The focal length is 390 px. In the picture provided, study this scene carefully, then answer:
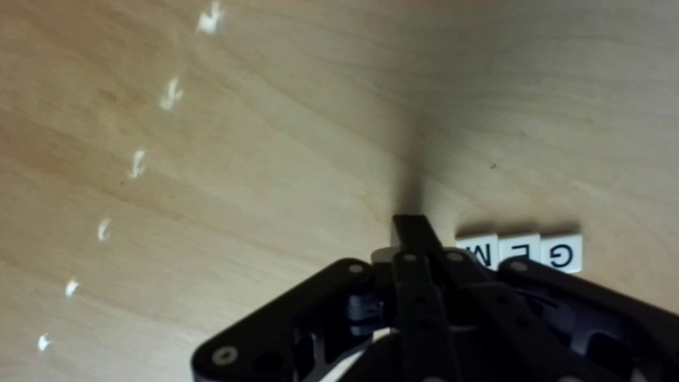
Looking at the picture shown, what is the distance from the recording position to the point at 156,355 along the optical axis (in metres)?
0.195

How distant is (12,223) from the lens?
0.578ft

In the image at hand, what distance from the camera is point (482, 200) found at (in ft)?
0.571

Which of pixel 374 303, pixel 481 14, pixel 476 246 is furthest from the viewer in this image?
pixel 476 246

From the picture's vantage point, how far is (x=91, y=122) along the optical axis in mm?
165

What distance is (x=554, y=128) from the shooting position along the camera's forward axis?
16.6 centimetres

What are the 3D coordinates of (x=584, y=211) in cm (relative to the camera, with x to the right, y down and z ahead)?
(10.9, 0.8, 17.5)

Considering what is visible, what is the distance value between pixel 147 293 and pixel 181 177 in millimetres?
61

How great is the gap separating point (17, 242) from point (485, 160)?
0.215 m

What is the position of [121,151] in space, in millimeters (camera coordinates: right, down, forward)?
(-95, -18, 168)

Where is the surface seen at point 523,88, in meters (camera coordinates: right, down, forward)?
(0.075, -0.043, 0.162)

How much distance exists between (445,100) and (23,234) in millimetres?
198

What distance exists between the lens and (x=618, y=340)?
9.8 centimetres

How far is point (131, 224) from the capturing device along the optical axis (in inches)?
6.96

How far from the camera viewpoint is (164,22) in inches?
6.10

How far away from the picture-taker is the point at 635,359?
9.5 cm

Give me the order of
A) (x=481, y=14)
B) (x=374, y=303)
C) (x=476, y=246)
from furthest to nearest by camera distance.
1. (x=476, y=246)
2. (x=481, y=14)
3. (x=374, y=303)

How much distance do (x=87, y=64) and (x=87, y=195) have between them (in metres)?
0.056

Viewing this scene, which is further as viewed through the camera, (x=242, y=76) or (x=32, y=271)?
(x=32, y=271)

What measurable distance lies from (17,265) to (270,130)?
0.135 metres

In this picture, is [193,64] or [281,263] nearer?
[193,64]

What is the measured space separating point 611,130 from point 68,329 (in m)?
0.267
